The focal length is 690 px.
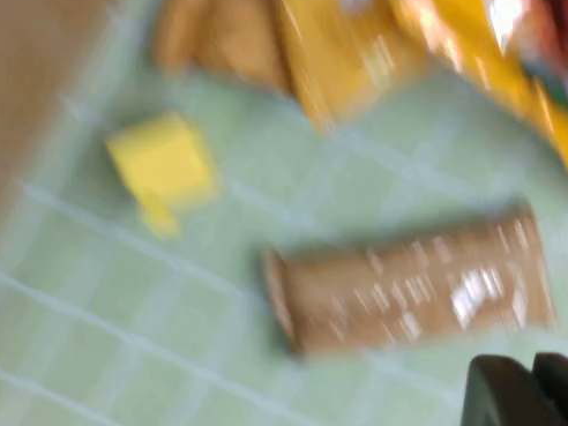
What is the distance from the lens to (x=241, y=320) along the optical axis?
34.6 cm

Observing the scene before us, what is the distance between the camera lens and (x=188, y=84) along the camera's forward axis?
0.331m

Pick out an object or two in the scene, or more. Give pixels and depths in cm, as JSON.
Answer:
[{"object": "brown snack bar", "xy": [410, 283], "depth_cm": 32.8}]

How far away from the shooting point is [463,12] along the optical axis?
0.311 m

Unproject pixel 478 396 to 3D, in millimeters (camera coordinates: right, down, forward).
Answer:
(30, 28, 108)

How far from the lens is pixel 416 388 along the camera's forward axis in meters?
0.352

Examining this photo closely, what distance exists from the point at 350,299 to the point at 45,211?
0.152m

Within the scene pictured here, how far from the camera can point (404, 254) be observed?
0.328 metres

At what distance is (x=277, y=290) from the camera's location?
331 millimetres

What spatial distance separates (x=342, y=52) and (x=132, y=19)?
0.100 metres

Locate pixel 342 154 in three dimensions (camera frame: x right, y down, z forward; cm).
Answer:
(2.8, -2.8, 33.6)

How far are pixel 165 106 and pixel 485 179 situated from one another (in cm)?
15.6

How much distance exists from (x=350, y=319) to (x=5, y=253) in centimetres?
16.8

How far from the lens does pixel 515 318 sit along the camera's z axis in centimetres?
33.7

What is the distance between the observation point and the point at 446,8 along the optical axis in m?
0.310
